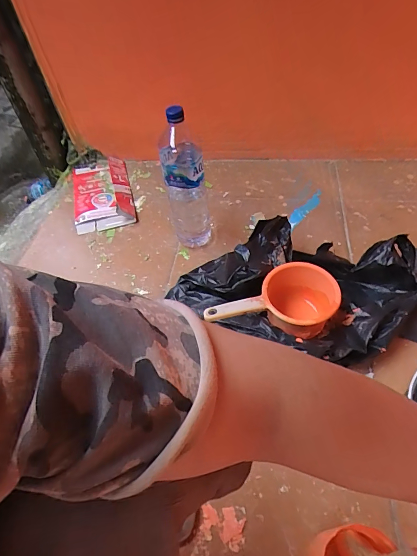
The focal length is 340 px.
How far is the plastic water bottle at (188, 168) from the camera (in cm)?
72.1
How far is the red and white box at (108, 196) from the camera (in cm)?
97.2
